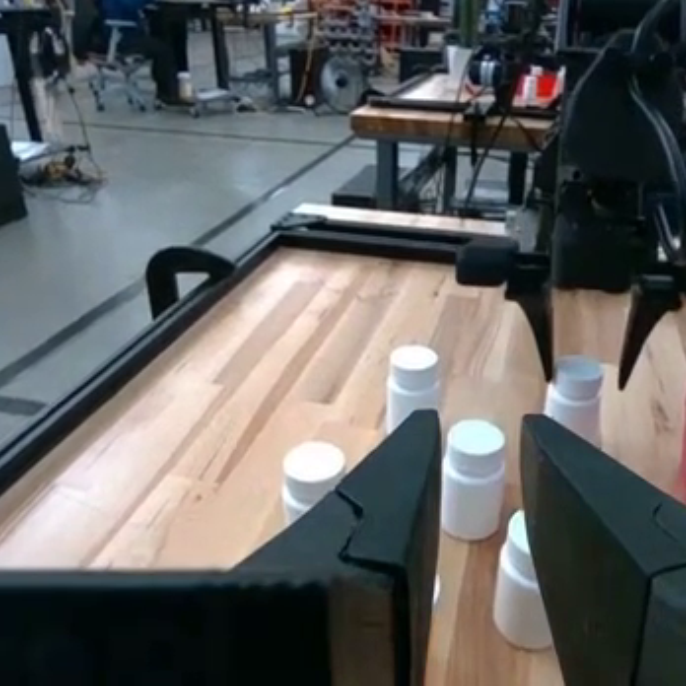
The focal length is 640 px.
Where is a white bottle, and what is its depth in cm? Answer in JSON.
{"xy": [472, 499], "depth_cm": 39.5}
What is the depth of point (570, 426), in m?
0.472
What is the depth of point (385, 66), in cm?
497.4
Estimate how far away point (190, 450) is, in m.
0.482
